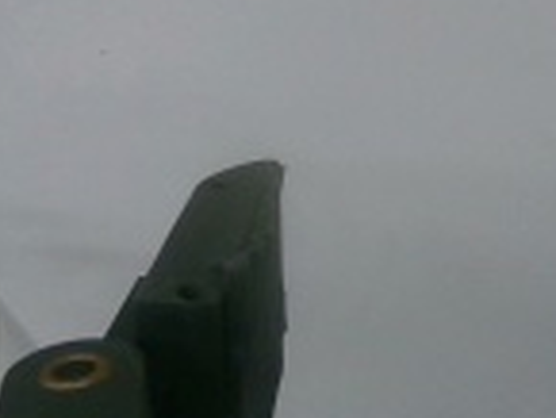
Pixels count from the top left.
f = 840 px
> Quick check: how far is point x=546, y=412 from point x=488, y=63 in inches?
~5.1 in
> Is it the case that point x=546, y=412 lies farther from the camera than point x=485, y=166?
No
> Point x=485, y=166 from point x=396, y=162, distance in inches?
~1.1 in
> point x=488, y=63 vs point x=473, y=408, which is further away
Point x=488, y=63
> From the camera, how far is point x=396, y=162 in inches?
~10.7 in
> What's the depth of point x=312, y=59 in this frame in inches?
~12.2 in
